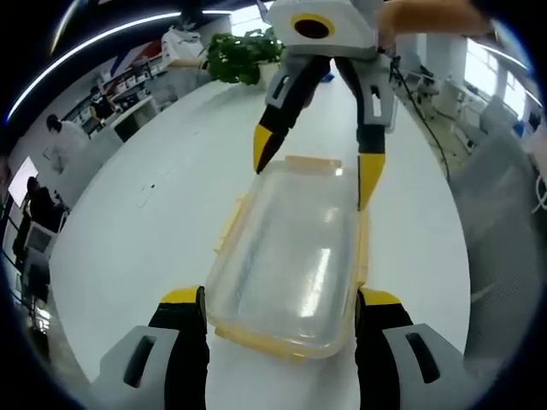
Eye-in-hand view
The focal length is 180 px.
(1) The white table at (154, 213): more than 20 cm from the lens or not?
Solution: Yes
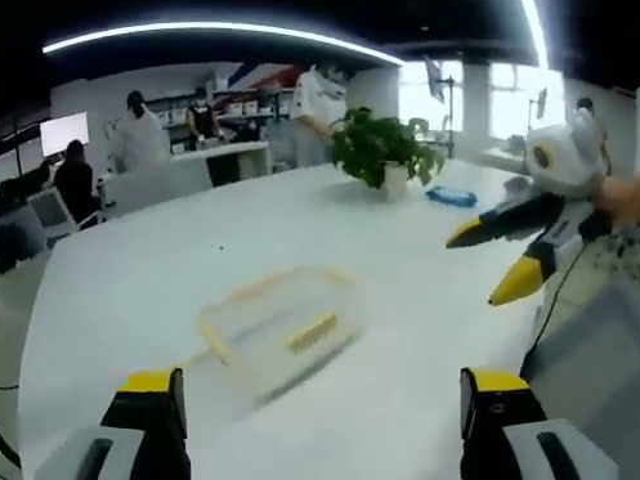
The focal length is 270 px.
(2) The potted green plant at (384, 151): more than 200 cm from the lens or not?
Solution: No
